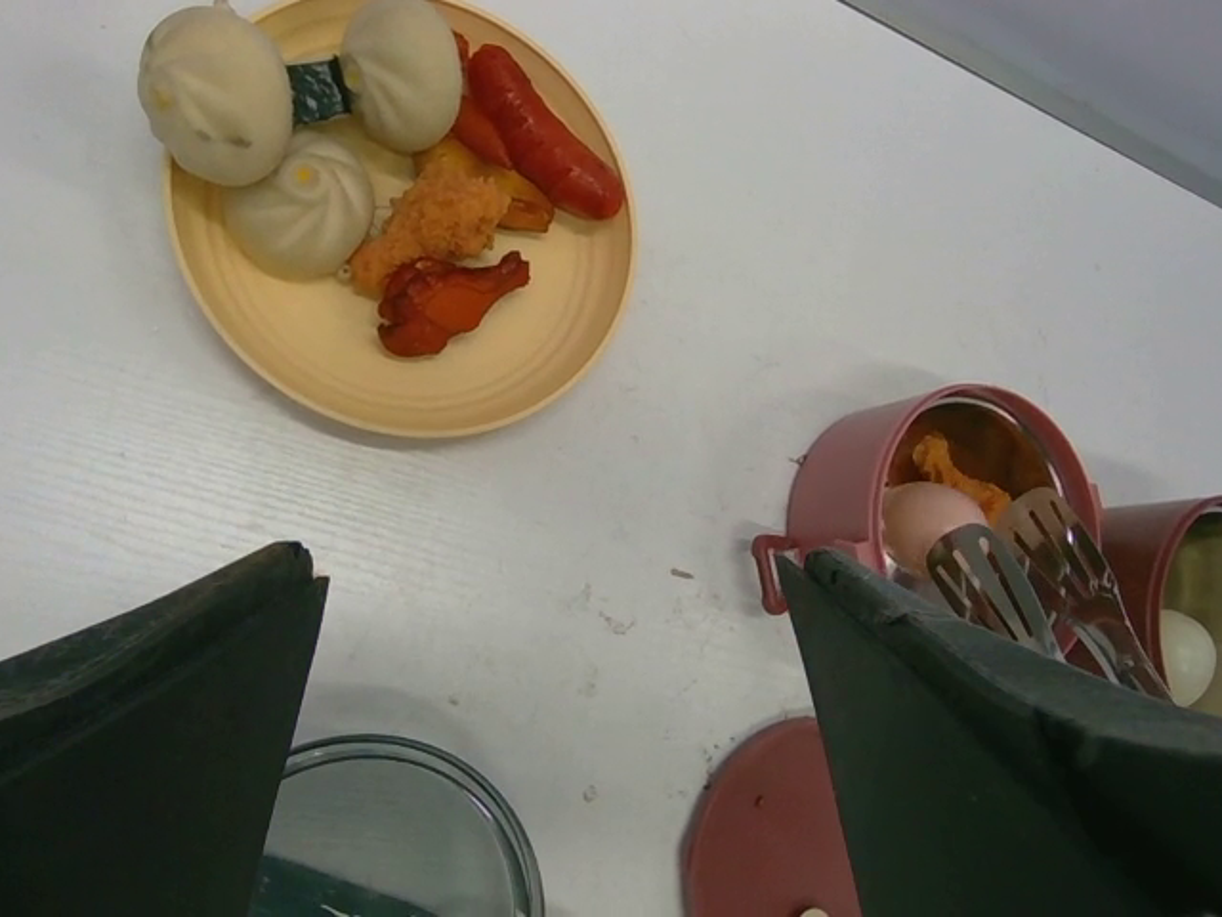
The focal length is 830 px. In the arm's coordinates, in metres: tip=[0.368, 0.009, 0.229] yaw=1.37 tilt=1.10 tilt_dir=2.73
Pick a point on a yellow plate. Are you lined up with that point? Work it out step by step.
Yellow plate: pixel (298, 325)
Where the gripper would land if lowered straight down: (379, 588)
Gap right in the image ≈ -0.039 m
Gap up in the image ≈ 0.107 m
Image right, in the arm's axes = (cos(yaw), sin(yaw)) = (cos(1.37), sin(1.37)) = (0.199, 0.980)
Image up, in the arm's axes = (-sin(yaw), cos(yaw)) = (-0.980, 0.199)
Move = gap right · image right + gap up · image up = -0.039 · (0.199, 0.980) + 0.107 · (-0.980, 0.199) = (-0.113, -0.017) m
Target = tip + move = (0.368, 0.009) + (-0.113, -0.017) = (0.255, -0.008) m
Length of the move = √((-0.113)² + (-0.017)²) = 0.114 m
Lined up (within 0.02 m)? 0.114 ≥ 0.02, so no
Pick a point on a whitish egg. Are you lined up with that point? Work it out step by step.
Whitish egg: pixel (928, 507)
Where the gripper would land if lowered straight down: (379, 588)
Gap right in the image ≈ 0.250 m
Gap up in the image ≈ 0.042 m
Image right, in the arm's axes = (cos(yaw), sin(yaw)) = (cos(1.37), sin(1.37)) = (0.199, 0.980)
Image up, in the arm's axes = (-sin(yaw), cos(yaw)) = (-0.980, 0.199)
Move = gap right · image right + gap up · image up = 0.250 · (0.199, 0.980) + 0.042 · (-0.980, 0.199) = (0.009, 0.253) m
Target = tip + move = (0.368, 0.009) + (0.009, 0.253) = (0.377, 0.262) m
Length of the move = √(0.009² + 0.253²) = 0.253 m
Lined up (within 0.02 m)? 0.253 ≥ 0.02, so no
